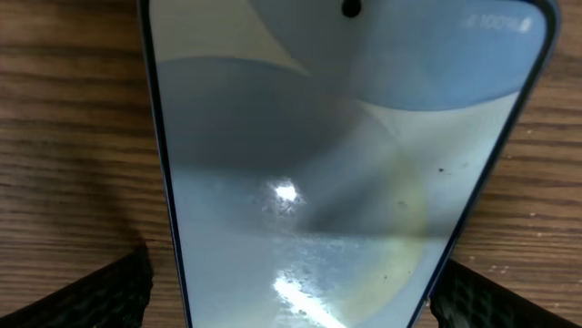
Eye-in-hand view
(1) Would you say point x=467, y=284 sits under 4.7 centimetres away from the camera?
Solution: No.
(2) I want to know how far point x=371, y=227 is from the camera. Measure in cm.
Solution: 8 centimetres.
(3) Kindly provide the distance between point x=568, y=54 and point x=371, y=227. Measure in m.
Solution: 0.06 metres.
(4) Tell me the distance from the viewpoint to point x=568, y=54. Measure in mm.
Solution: 63 millimetres.
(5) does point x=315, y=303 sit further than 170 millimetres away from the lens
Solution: No.
